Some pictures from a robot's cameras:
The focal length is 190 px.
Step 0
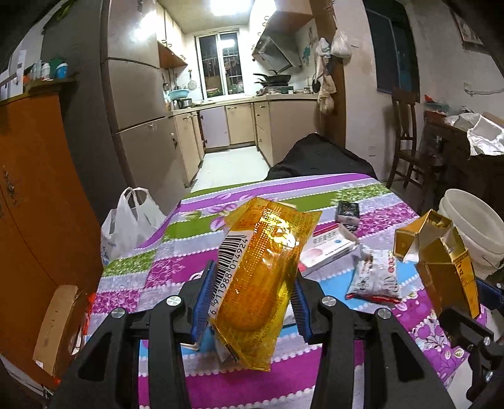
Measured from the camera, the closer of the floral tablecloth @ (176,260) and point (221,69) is the floral tablecloth @ (176,260).
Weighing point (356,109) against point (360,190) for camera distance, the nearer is point (360,190).
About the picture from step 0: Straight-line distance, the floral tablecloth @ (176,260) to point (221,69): 145 inches.
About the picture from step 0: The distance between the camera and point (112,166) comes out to 26 inches.
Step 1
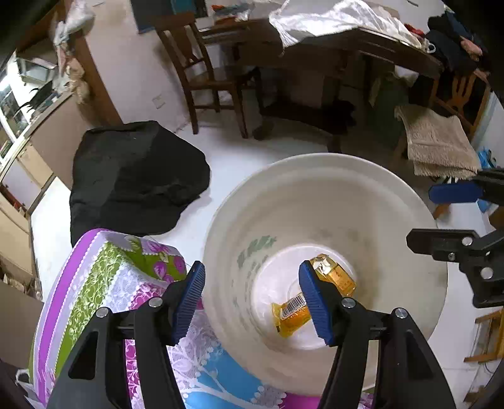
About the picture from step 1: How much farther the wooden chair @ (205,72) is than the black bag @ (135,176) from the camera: 12 inches.
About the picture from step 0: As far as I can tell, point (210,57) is 102 inches from the camera.
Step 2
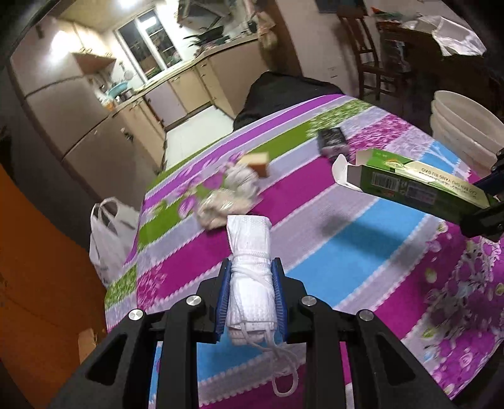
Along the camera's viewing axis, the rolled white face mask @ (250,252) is 5 inches out.
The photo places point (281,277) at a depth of 4 inches.
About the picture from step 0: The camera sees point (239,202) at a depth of 18 inches.
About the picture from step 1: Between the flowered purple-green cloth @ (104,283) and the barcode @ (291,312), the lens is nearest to the flowered purple-green cloth.
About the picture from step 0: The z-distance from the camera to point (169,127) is 43 inches.
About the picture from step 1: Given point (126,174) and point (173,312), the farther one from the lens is point (126,174).
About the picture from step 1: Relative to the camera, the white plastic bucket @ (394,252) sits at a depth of 8 inches.
